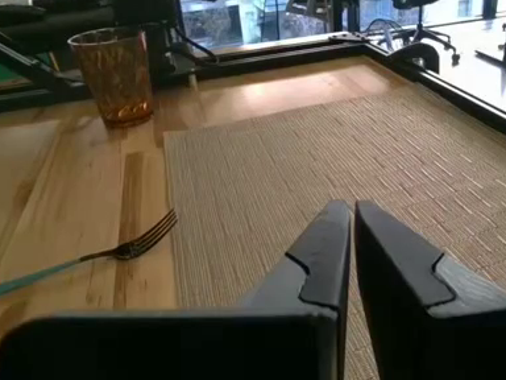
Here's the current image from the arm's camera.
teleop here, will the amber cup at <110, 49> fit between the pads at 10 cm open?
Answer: Yep.
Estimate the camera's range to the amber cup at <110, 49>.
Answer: 50.7 cm.
